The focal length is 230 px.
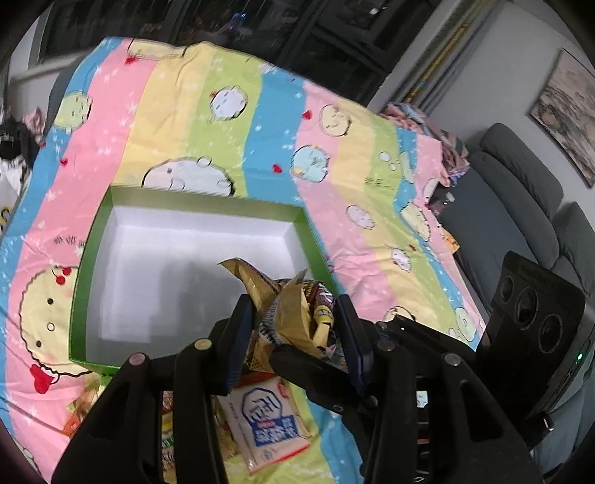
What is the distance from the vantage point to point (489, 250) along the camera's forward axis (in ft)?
2.211

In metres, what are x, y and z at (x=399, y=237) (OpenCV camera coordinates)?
(0.267, -0.012, 0.562)

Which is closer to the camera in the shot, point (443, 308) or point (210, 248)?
point (210, 248)

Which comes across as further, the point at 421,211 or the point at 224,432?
the point at 421,211

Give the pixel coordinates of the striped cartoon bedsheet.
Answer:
[222,122]

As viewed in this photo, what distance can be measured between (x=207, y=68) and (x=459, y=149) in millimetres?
1161

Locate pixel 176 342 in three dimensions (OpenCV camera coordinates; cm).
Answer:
(-12.7, 10.5, 20.1)

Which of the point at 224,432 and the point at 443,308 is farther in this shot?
the point at 443,308

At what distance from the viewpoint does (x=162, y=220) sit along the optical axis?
0.881 feet

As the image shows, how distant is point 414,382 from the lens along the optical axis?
5.4 cm

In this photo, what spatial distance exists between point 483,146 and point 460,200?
1.444 feet

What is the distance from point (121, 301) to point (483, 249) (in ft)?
3.443

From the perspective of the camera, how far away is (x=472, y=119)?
944 millimetres

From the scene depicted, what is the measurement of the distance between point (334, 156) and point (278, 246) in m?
0.329

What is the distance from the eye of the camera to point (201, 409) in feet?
0.147

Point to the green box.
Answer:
(93, 239)

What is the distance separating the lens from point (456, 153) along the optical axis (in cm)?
71.4

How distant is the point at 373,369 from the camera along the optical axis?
0.224 ft

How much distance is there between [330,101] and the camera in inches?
20.46
